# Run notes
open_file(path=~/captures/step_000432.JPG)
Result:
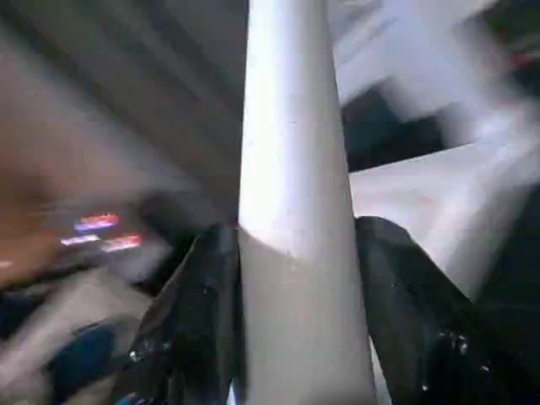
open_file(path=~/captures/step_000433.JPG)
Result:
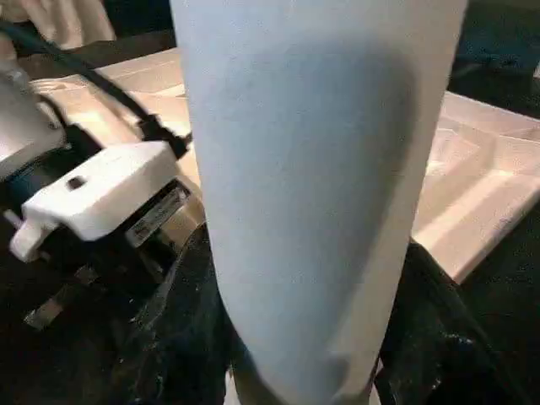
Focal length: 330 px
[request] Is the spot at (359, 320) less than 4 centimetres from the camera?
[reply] Nope.
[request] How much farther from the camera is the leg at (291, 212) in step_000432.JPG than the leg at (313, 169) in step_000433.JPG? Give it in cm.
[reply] 4.3 centimetres.
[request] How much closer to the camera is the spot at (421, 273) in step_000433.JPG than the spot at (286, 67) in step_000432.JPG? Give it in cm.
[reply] 4.3 centimetres.
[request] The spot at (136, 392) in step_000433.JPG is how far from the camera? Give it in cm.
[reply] 5.2 centimetres.
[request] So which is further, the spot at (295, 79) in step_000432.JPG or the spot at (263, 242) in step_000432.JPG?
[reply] The spot at (295, 79) in step_000432.JPG.
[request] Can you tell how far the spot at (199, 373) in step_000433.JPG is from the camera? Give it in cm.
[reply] 6.4 centimetres.
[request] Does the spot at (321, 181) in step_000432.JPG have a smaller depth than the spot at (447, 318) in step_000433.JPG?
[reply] Nope.
